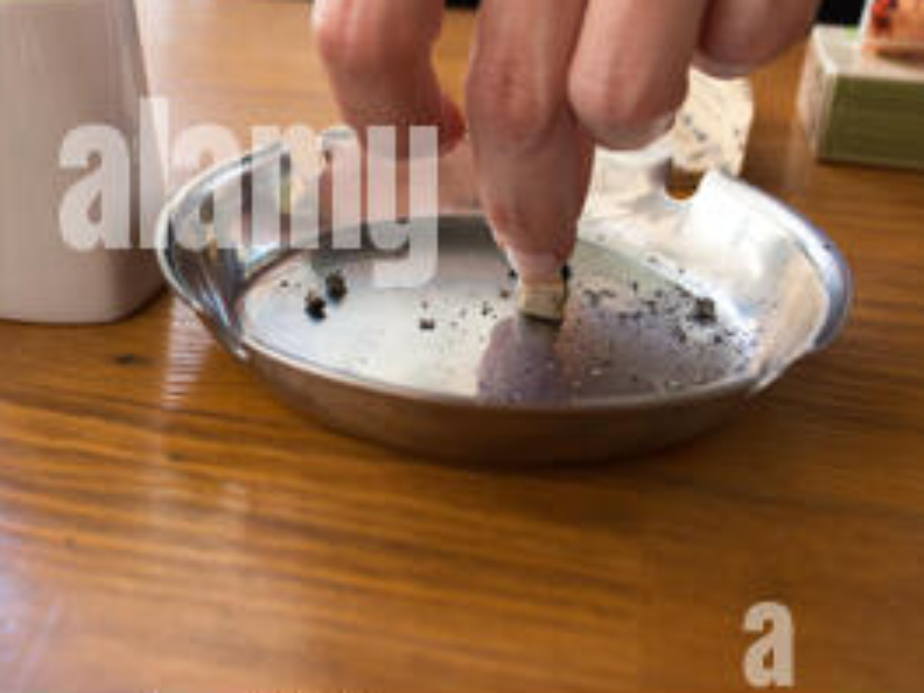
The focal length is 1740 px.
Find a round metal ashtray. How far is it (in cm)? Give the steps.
Position in the image: (467, 330)
Opposite edges: (173, 288), (838, 330)
Size in pixels = √((838 - 173)² + (330 - 288)²) = 666 px
True size ≈ 13.1 cm
Depth = focal length × true size / size in pixels = 1740 × 13.1 / 666 = 34.2 cm
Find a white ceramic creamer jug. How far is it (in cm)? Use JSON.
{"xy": [33, 138], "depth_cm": 33.9}
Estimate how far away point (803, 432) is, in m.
0.32
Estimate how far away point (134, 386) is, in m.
0.33
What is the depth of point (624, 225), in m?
0.38
